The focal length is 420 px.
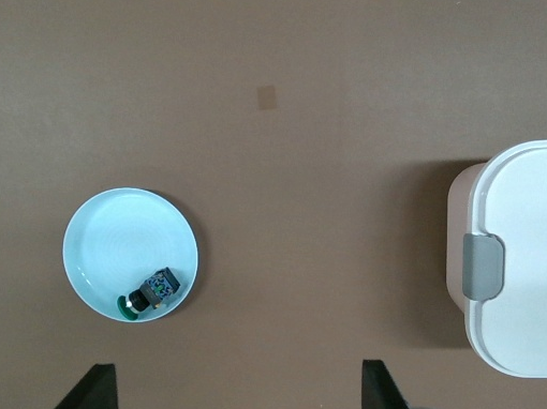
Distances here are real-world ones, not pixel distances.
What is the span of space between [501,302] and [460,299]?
0.206 feet

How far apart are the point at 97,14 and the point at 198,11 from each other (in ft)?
0.442

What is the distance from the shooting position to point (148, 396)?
0.594 meters

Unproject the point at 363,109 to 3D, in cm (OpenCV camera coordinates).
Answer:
(11.6, -12.3, 54.1)

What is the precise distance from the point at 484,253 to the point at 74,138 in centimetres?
51.7

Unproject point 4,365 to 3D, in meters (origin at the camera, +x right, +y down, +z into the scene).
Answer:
(-0.396, 0.238, 0.598)

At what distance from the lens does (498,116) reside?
21.08 inches

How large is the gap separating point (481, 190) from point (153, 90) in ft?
1.346

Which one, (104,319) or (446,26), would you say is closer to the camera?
(446,26)

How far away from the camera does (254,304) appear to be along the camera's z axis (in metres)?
0.573

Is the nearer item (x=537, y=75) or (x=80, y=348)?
(x=537, y=75)

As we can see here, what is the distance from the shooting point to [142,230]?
0.565 meters

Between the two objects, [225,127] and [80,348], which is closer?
[225,127]

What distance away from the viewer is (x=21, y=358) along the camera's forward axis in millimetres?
596

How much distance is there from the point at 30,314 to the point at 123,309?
15.7 centimetres

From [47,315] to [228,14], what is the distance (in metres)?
0.488

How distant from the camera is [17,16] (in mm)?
546

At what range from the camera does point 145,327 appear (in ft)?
1.913

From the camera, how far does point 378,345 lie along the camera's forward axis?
0.572 m

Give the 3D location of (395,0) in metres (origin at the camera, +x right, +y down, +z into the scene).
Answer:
(0.153, -0.257, 0.526)

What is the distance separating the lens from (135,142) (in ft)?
1.827
